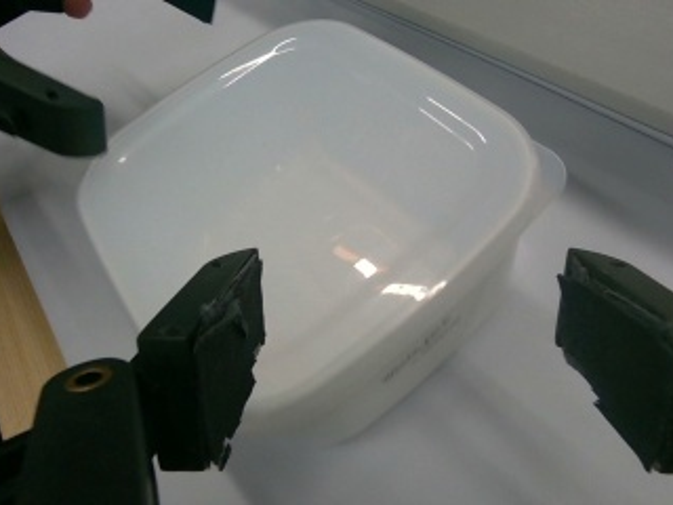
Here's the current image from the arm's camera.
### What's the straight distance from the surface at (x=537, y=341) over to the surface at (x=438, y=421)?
I'd say 4.4 cm.

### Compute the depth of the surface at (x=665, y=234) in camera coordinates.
About 15.8 cm.

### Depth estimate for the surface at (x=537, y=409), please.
About 14.2 cm from the camera.

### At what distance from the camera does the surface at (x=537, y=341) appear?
It's roughly 15.2 cm from the lens.

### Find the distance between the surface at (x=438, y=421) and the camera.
I'd estimate 14.9 cm.

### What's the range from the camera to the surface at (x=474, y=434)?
Maybe 14.4 cm.

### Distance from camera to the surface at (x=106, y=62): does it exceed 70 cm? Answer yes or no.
No

